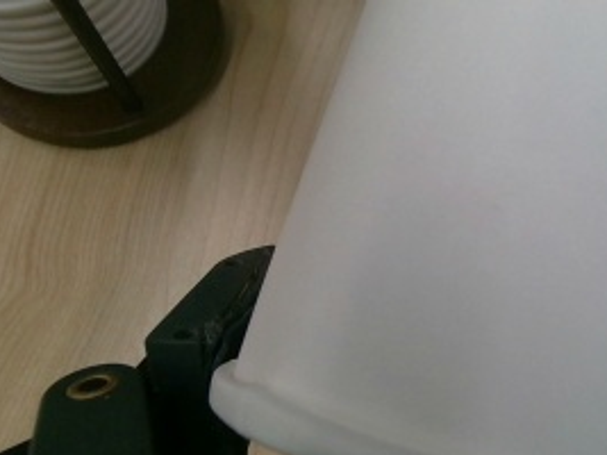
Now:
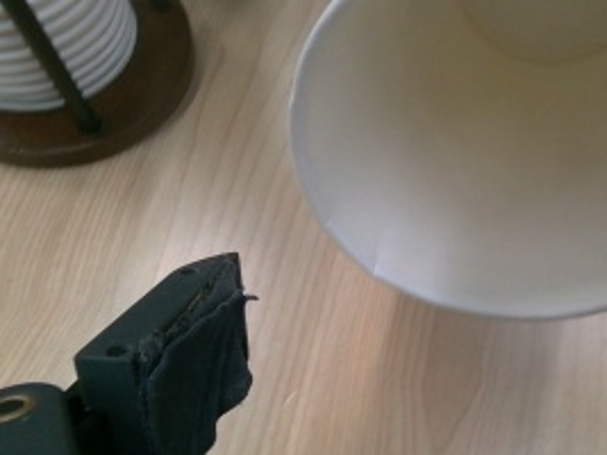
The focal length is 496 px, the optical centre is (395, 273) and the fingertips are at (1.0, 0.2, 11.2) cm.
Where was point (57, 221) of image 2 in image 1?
[112, 198]
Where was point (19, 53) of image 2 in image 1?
[65, 41]
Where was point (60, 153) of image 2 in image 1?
[107, 133]
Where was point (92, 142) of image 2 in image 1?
[136, 120]
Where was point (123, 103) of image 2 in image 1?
[162, 81]
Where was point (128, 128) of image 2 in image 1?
[168, 105]
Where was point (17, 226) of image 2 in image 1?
[76, 204]
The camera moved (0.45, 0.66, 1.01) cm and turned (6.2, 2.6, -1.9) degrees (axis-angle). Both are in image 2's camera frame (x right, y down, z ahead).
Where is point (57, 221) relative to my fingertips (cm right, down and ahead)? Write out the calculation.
Same point in image 1: (112, 198)
Lens distortion: small
With the camera's turn undone = (112, 198) rotated by (-6.2, -2.6, 1.9) degrees = (87, 241)
Shift in x = 87 - 57 = 30 px
Pixels from centre = 87 - 395 = -308 px
Depth = (focal length * move right - pixels from centre * move ahead) / shift = (496 * 0.45 - (-308) * 1.01) / 30 = (223.2 - (-311.08)) / 30 = 534.28 / 30 = 17.8 cm
Right of the camera: about -12.3 cm
Down from the camera: about -1.9 cm
Offset = (right, down, depth) - fingertips = (-12.3, -1.9, 17.8) - (1.0, 0.2, 11.2) = (-13.3, -2.1, 6.6) cm
Would closing now pinch that exact spot? no
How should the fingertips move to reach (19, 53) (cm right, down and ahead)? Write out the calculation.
Same point in image 1: (65, 41)
Lens distortion: small
With the camera's turn undone = (65, 41) rotated by (-6.2, -2.6, 1.9) degrees = (54, 87)
Shift in x = 54 - 19 = 35 px
Pixels from centre = 54 - 395 = -341 px
Depth = (focal length * move right - pixels from centre * move ahead) / shift = (496 * 0.45 - (-341) * 1.01) / 35 = (223.2 - (-344.41)) / 35 = 567.61 / 35 = 16.2 cm
Right of the camera: about -12.5 cm
Down from the camera: about -7.3 cm
Offset = (right, down, depth) - fingertips = (-12.5, -7.3, 16.2) - (1.0, 0.2, 11.2) = (-13.5, -7.5, 5.0) cm
Would closing now pinch that exact spot? no
